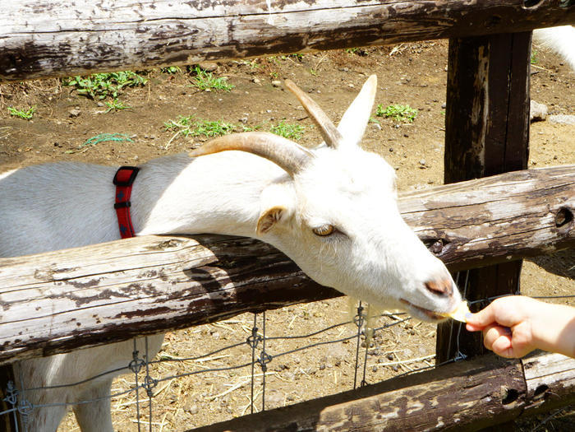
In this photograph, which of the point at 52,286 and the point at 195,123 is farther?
the point at 195,123

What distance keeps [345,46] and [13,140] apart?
444 centimetres

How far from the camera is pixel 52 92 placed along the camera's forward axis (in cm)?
662

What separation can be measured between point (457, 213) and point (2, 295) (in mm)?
1628

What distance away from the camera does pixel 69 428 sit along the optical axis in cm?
355

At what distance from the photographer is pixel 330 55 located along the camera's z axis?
26.2 ft

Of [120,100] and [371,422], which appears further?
[120,100]

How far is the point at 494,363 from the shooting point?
273cm

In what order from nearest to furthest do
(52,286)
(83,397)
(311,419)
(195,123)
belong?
(52,286)
(311,419)
(83,397)
(195,123)

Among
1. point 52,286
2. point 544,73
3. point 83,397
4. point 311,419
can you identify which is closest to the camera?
point 52,286

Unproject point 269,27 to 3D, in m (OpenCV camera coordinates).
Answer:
(-0.06, -0.68, 2.28)

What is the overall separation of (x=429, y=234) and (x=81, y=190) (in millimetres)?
1410

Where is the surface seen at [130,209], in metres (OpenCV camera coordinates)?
(-0.63, -0.03, 2.51)

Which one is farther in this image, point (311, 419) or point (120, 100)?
point (120, 100)

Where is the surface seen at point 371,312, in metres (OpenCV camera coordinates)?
(0.35, 0.40, 2.62)

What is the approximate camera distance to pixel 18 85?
6605 mm

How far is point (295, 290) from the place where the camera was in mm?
2287

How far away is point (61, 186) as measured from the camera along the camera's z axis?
8.65 ft

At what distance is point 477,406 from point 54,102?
5.43 m

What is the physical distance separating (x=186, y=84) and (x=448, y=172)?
15.2ft

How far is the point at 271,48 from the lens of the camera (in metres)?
2.32

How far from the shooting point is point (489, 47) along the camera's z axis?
2631mm

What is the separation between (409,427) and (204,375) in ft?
5.52
